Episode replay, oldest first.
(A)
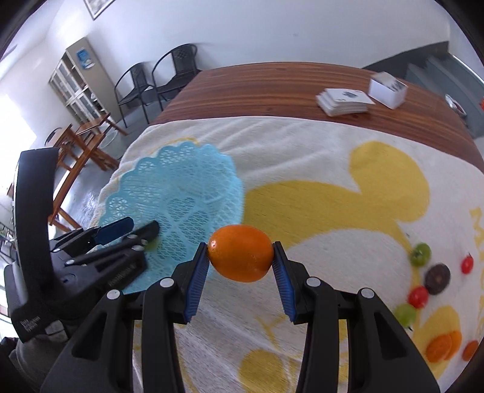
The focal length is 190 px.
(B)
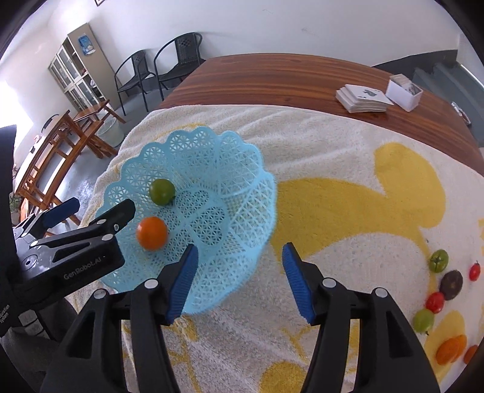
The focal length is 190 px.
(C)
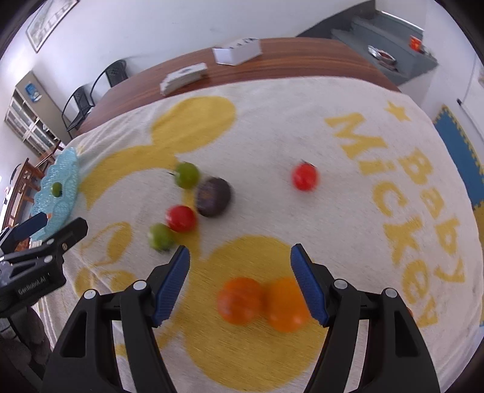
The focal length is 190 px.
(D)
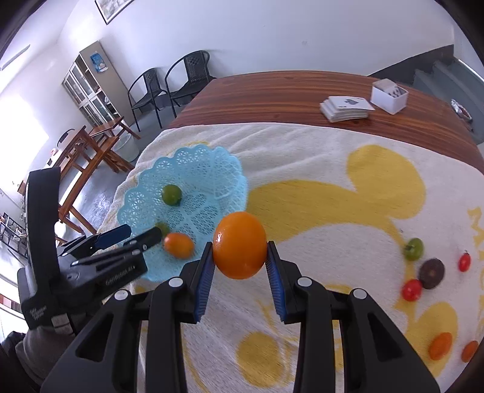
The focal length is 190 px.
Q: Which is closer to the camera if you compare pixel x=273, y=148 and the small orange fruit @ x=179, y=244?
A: the small orange fruit @ x=179, y=244
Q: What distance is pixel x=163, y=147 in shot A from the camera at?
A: approx. 10.1 inches
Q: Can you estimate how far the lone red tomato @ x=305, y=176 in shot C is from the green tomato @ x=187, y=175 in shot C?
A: approx. 4.8 inches
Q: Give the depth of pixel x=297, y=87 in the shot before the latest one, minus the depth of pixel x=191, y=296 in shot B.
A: 4.8 inches
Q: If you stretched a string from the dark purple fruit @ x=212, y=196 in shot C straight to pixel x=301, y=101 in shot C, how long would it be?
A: approx. 8.0 inches
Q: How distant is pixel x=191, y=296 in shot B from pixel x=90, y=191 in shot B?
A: approx. 80.7 inches
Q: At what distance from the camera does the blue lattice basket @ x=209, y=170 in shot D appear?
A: approx. 11.6 inches
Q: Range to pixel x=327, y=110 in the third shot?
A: approx. 9.0 inches
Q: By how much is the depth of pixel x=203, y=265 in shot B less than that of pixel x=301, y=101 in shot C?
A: 2.5 inches
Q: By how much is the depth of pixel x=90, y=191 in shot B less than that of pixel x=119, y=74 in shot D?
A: 24.3 inches
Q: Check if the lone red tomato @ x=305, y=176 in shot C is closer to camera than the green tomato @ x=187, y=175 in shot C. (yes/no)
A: yes
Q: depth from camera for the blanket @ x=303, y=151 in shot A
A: approx. 10.2 inches
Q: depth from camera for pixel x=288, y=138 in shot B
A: approx. 9.6 inches
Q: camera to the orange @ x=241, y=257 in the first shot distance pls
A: approx. 3.9 inches
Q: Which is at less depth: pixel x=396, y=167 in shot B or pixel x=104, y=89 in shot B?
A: pixel x=396, y=167 in shot B
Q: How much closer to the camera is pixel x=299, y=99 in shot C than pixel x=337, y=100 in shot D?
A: 3.1 inches
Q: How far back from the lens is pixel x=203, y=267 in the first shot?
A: approx. 3.8 inches
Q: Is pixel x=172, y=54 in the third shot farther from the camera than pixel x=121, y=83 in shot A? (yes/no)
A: no
